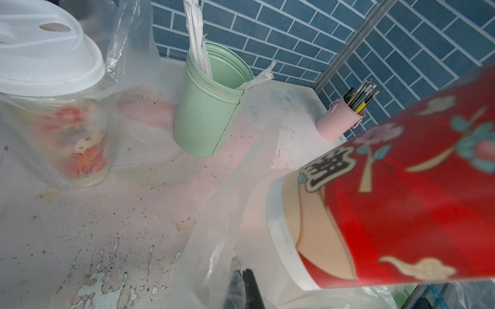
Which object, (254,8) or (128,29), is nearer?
(128,29)

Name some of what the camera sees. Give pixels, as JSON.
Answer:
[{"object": "red milk tea cup", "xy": [411, 205]}]

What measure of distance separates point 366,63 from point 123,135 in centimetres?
83.2

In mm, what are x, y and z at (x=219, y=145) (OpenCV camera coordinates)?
(-58, -15, 372)

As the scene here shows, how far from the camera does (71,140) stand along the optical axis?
0.17 meters

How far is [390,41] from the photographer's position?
672 mm

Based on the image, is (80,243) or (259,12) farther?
(259,12)

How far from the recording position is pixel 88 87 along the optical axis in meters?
0.15

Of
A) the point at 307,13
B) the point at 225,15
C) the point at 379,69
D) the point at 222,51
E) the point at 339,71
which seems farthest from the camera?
the point at 339,71

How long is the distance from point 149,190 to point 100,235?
0.08 meters

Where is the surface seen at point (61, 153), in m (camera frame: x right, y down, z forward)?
(-0.187, -0.001, 0.179)

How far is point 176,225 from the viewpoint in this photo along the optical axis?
27.8cm

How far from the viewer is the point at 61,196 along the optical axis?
0.766 ft

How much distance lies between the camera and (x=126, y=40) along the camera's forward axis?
0.574ft

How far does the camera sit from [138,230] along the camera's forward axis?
0.25m

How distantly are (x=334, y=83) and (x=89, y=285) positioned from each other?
37.17 inches

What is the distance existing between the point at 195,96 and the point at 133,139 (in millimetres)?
142

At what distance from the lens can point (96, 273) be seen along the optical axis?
20.8 cm
